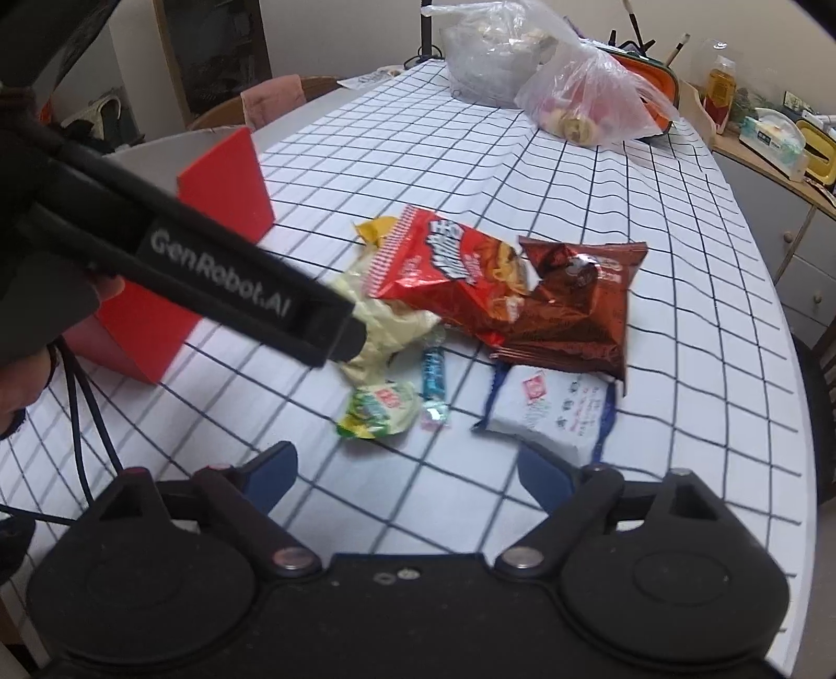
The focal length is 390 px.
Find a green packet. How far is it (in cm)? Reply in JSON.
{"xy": [379, 411], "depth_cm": 20.8}
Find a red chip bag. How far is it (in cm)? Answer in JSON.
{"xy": [433, 262], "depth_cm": 22.6}
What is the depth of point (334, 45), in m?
0.89
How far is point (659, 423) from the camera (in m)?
0.20
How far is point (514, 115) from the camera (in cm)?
53.0
